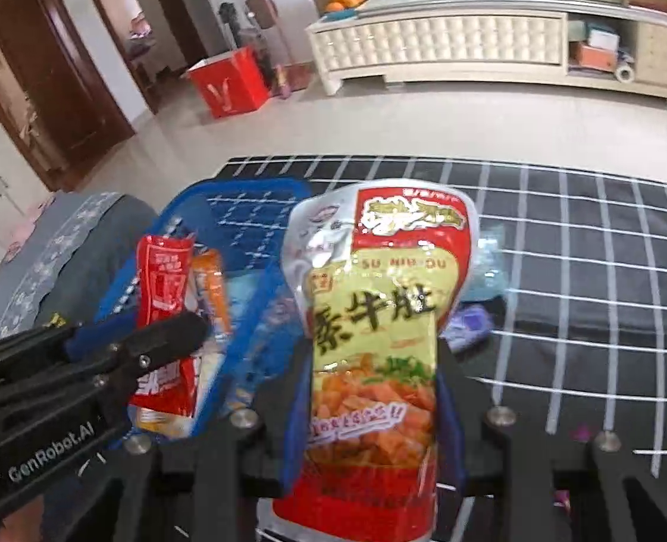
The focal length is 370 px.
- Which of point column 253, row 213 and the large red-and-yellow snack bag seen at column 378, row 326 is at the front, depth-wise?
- the large red-and-yellow snack bag seen at column 378, row 326
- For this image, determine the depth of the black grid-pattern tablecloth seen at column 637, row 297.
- approximately 25.8 cm
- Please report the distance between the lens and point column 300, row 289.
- approximately 13.2 cm
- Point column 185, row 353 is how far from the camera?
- approximately 15.0 cm
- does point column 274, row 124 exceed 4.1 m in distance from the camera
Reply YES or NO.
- NO
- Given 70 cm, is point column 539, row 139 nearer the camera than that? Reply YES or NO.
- NO
